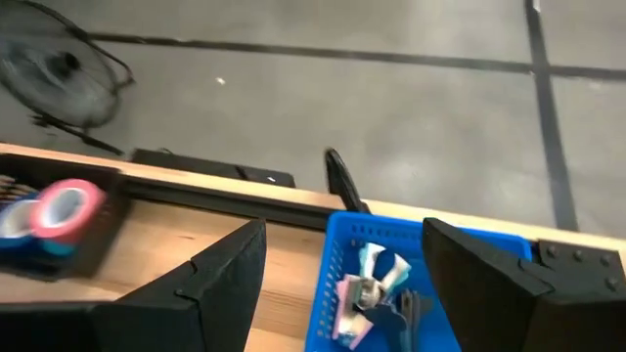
A vertical line starts at the photo's centre and slides sideways. To reach a side edge without ever crossing the pink tape roll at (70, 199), which way should it slide, left or right?

right

With x increasing rightward, is the step dx from the pink tape roll to the image centre positive?

yes

